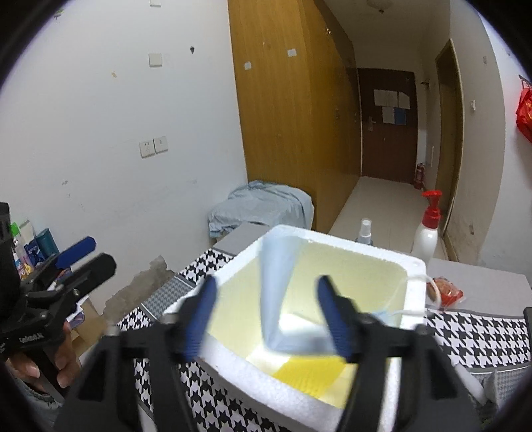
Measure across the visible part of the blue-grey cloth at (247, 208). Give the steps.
Real size: about 69.8 cm
Endpoints: (209, 212), (312, 202)
Apparent size = sqrt((312 - 209)^2 + (212 - 202)^2) = 103 px
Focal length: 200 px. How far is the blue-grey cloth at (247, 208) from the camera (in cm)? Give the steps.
Distance from the camera = focal length * real size / apparent size = 200 * 69.8 / 103 = 135.5 cm
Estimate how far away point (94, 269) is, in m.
0.098
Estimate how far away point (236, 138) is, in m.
1.434
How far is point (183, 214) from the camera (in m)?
1.182
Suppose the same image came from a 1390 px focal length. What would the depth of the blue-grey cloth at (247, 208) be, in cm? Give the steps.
Distance from the camera = focal length * real size / apparent size = 1390 * 69.8 / 103 = 942.0 cm
